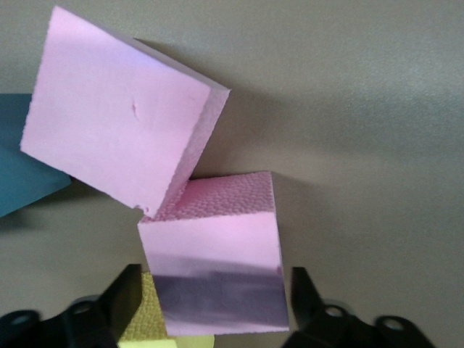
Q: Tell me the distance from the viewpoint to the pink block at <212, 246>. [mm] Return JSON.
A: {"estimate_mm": 121}
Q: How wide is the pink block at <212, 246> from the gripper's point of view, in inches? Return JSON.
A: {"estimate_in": 2.3}
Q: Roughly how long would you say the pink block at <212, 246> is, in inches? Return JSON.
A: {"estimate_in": 3.3}
